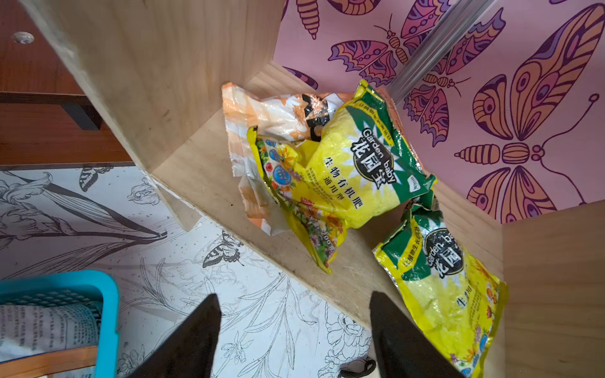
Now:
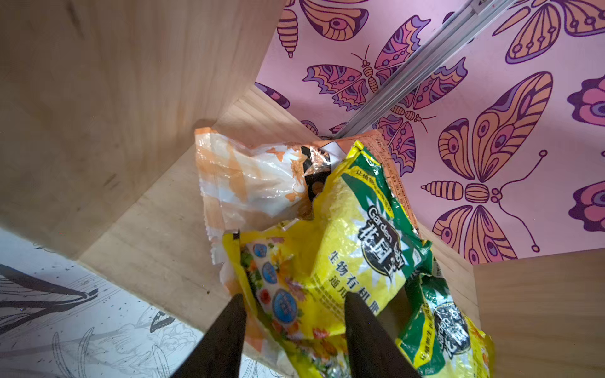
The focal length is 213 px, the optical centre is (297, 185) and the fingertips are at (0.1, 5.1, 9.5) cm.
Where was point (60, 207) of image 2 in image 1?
[140, 122]
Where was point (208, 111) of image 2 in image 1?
[231, 74]
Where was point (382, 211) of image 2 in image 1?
[379, 136]
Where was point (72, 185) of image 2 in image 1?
[146, 108]
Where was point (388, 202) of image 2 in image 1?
[388, 132]
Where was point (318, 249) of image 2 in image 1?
[314, 152]
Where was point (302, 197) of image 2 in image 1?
[304, 135]
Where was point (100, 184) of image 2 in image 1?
[160, 114]
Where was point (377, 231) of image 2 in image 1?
[368, 147]
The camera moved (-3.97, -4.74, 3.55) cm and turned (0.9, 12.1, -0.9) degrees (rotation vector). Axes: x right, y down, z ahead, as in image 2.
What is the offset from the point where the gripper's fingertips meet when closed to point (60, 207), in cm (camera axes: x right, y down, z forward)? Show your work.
In image 1: (140, 122)
Lens distortion: small, but non-square pixels can throw off triangulation
Estimated depth ≈ 8.2 cm
Right of the camera = (x − centre x) × depth / focal length = (60 − 297) × 8.2 / 213 = -9.1 cm
Down from the camera = (y − centre y) × depth / focal length = (207 − 185) × 8.2 / 213 = 0.8 cm
From the fingertips = (right, down, depth) − fingertips = (-9.1, 0.8, 8.2) − (0.1, 5.1, 9.5) = (-9.2, -4.3, -1.3) cm
Would closing now pinch that exact spot? no
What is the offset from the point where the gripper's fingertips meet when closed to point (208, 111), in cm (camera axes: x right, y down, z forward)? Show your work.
In image 1: (231, 74)
Lens distortion: small, but non-square pixels can throw off triangulation
Estimated depth ≈ 15.5 cm
Right of the camera ≈ -6.5 cm
Down from the camera ≈ -5.0 cm
From the fingertips = (right, down, depth) − fingertips = (-6.5, -5.0, 15.5) − (0.1, 5.1, 9.5) = (-6.6, -10.1, 6.0) cm
Would closing now pinch that exact spot? no
